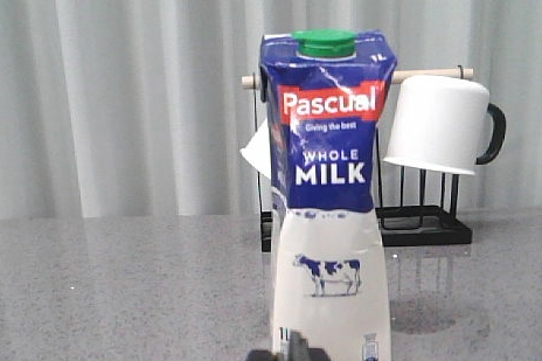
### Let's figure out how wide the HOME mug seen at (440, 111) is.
8.6 centimeters

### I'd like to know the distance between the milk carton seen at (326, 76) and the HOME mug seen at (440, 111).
28.7 centimeters

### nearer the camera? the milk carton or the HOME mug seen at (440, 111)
the milk carton

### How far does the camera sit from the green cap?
30.5 centimeters

